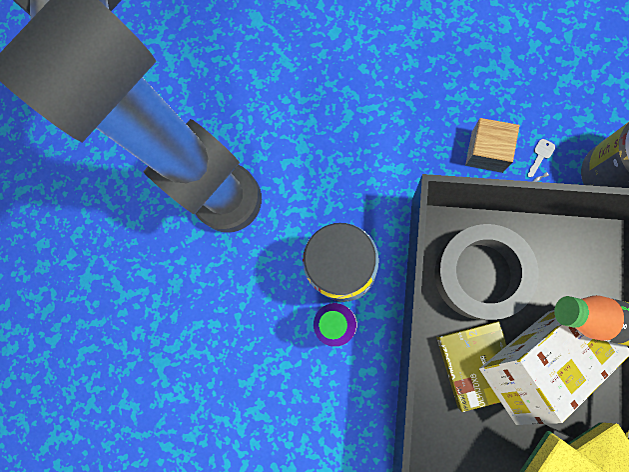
**Depth-wise, pixel (444, 19) or the jar at (340, 261): which comes first?**
The jar at (340, 261).

**Please report the distance between the lens and the bottle at (599, 318). Roughly is fine.**
Approximately 50 cm.

**Give the depth of the key at (541, 154) relative to the camera. Roughly is fine.**
Roughly 66 cm from the viewpoint.

